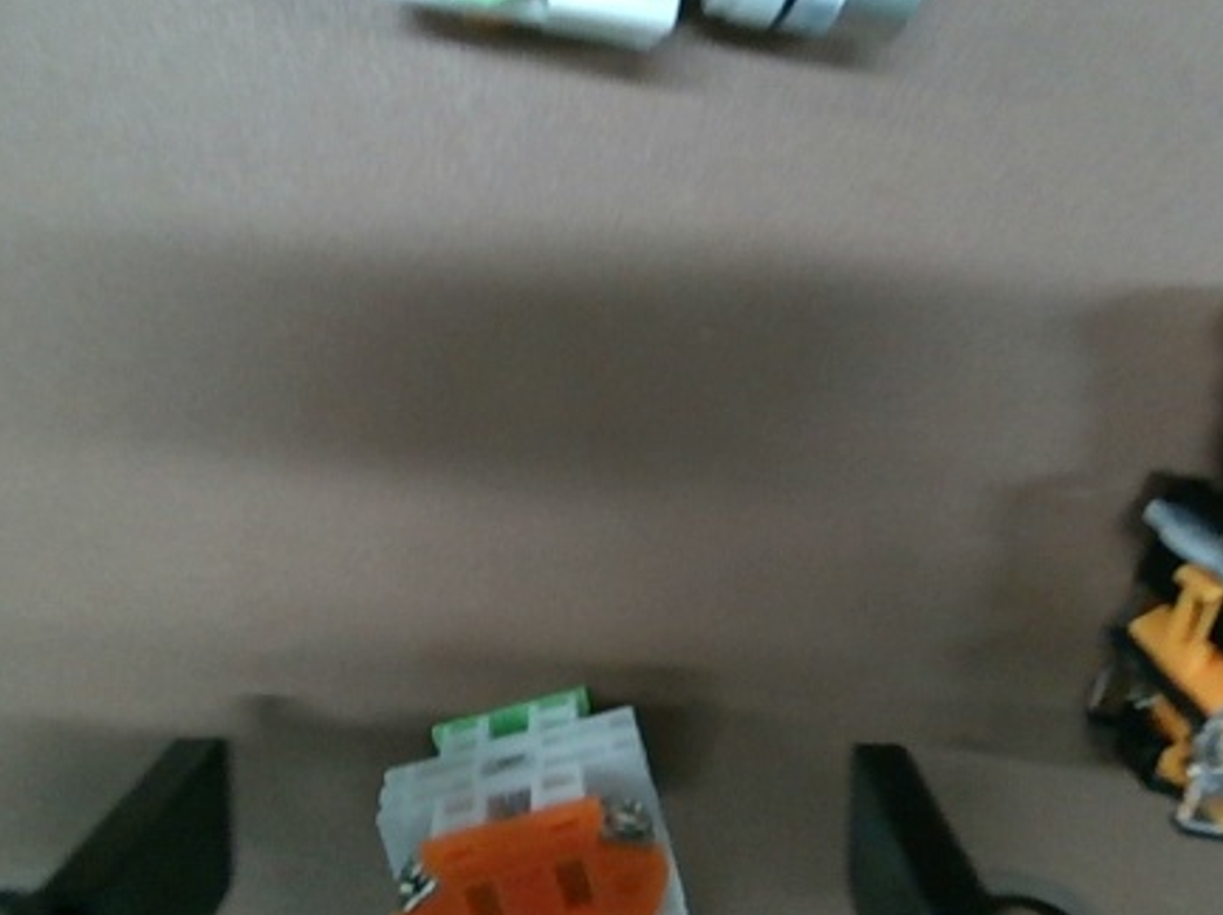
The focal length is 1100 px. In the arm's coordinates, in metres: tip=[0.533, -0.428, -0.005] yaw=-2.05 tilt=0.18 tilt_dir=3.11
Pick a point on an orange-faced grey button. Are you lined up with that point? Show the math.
Orange-faced grey button: pixel (532, 876)
Where the gripper would land: (541, 770)
Offset right in the image ≈ -0.001 m
Offset up in the image ≈ 0.000 m
Image right, in the arm's axes = (cos(yaw), sin(yaw)) = (cos(-2.05), sin(-2.05)) = (-0.461, -0.887)
Image up, in the arm's axes = (-sin(yaw), cos(yaw)) = (0.887, -0.461)
Move = offset right * image right + offset up * image up = -0.001 * (-0.461, -0.887) + 0.000 * (0.887, -0.461) = (0.000, 0.001) m
Target = tip + move = (0.533, -0.428) + (0.000, 0.001) = (0.533, -0.427) m
Distance to move = sqrt(0.000^2 + 0.001^2) = 0.001 m
Lined up (within 0.02 m)? 0.001 < 0.02, so yes
